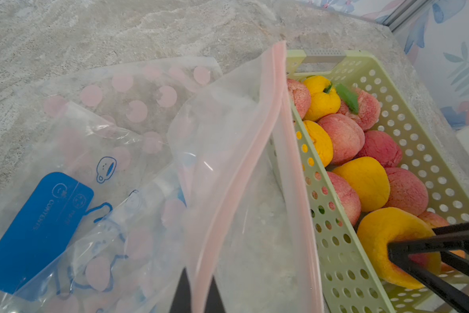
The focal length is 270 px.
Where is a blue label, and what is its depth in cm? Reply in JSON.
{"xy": [37, 236], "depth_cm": 22.5}
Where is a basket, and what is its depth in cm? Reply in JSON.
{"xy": [382, 308], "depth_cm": 22.7}
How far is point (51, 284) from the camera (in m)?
0.22
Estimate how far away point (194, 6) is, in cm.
45.2
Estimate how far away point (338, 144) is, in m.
0.35
